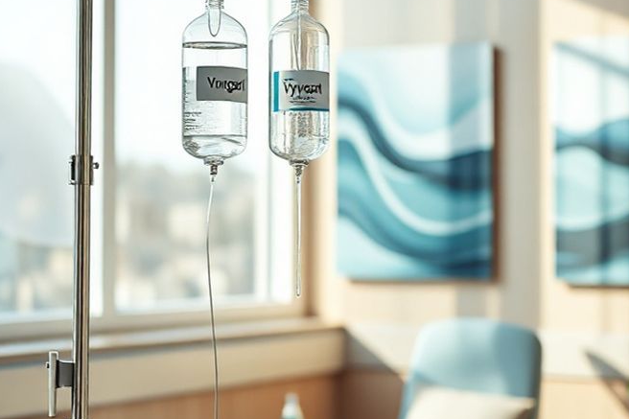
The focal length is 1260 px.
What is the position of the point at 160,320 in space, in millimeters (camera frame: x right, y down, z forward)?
(-515, 372, 4215)

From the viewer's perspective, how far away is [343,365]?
193 inches

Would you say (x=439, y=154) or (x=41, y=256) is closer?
(x=41, y=256)

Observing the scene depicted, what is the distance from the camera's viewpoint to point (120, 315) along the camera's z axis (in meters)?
4.07

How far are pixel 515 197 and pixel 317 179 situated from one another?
0.83 m

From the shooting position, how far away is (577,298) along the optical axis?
14.7ft

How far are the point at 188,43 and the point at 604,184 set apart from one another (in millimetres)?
2781

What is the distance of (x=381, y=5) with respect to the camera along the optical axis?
4.89m

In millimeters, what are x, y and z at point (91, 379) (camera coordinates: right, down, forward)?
(-644, 490, 3632)

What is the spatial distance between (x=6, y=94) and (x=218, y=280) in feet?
4.22

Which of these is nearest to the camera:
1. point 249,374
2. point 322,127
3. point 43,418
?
point 322,127

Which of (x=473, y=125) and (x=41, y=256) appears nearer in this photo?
(x=41, y=256)

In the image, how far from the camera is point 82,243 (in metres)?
1.94

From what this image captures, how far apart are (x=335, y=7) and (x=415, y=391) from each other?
1.73 m

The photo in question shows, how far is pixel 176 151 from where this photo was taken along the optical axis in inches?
174

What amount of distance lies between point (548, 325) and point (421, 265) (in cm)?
53

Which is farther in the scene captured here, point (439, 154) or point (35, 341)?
point (439, 154)

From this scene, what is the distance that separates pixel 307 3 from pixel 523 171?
281 cm

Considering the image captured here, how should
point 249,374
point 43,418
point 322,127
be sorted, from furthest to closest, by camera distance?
1. point 249,374
2. point 43,418
3. point 322,127

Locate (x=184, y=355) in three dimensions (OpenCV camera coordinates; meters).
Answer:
(-0.41, 0.46, 3.99)

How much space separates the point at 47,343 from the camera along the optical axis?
3647 millimetres

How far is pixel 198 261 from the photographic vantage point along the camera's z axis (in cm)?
449

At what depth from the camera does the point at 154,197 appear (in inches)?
170
